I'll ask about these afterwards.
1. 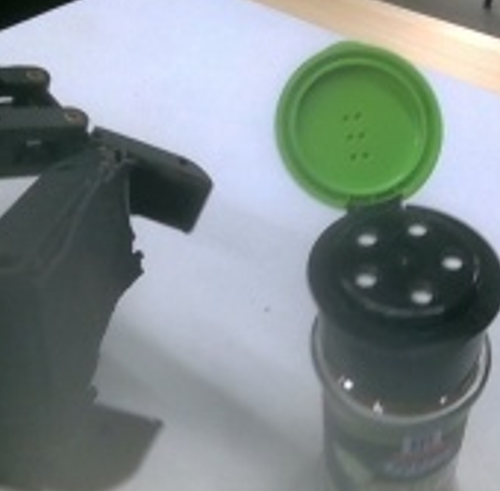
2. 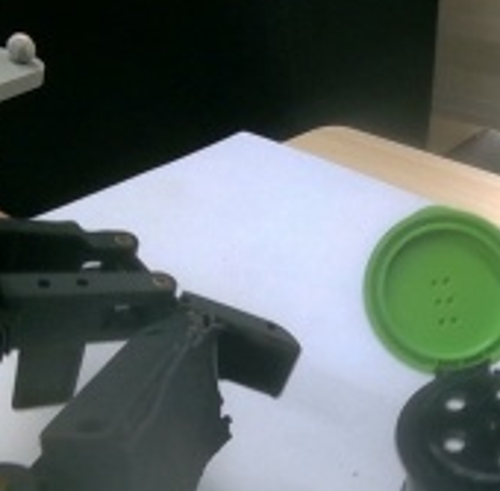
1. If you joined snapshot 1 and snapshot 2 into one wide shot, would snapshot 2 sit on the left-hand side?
yes
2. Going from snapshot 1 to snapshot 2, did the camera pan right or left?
left
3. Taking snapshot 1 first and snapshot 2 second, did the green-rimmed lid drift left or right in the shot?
right
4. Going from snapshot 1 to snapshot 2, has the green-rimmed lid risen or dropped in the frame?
dropped
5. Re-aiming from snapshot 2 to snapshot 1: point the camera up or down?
down
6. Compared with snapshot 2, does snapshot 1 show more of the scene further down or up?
down
